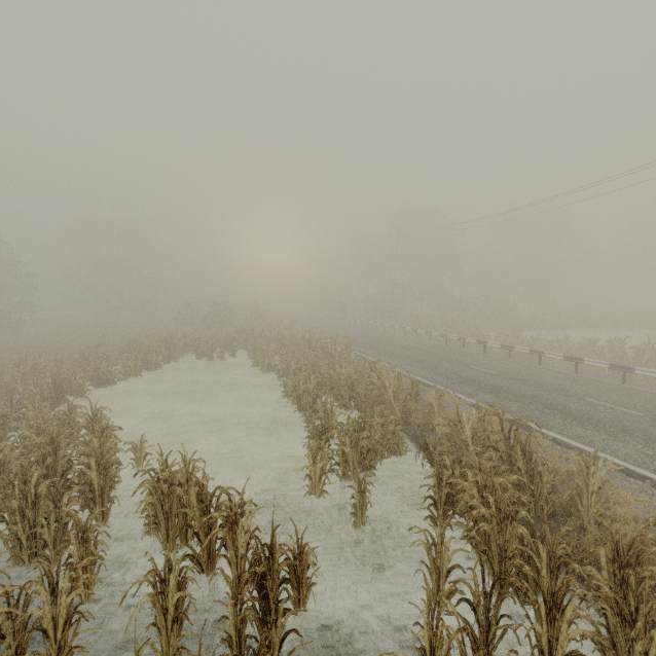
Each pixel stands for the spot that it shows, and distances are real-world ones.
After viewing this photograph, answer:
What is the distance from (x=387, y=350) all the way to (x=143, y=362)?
16014 mm

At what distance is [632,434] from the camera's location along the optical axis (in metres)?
9.35

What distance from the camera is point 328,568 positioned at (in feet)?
19.6

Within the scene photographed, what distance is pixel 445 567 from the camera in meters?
4.93

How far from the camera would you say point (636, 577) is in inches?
158

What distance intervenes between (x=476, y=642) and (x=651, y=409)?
1126cm

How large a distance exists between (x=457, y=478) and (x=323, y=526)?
303 centimetres

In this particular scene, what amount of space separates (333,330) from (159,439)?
24.3m

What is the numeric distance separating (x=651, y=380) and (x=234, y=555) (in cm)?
1908

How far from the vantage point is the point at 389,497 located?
323 inches

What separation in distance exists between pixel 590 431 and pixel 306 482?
8432 mm

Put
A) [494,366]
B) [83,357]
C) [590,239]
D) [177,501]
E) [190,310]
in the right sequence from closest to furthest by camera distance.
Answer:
[177,501] < [494,366] < [83,357] < [190,310] < [590,239]

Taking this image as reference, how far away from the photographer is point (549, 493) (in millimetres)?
6298

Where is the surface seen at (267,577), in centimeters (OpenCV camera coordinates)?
(-83, 343, 451)

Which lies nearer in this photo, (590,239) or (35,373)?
(35,373)

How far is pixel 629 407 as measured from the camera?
1125 cm

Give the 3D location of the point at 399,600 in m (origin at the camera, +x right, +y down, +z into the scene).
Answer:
(1.15, 4.39, 5.28)

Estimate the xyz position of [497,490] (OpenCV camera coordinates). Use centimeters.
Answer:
(269, 259, 522)

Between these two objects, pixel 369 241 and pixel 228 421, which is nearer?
pixel 228 421

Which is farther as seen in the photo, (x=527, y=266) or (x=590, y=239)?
(x=590, y=239)

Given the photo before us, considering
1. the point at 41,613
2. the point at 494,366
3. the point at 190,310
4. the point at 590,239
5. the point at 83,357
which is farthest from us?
the point at 590,239
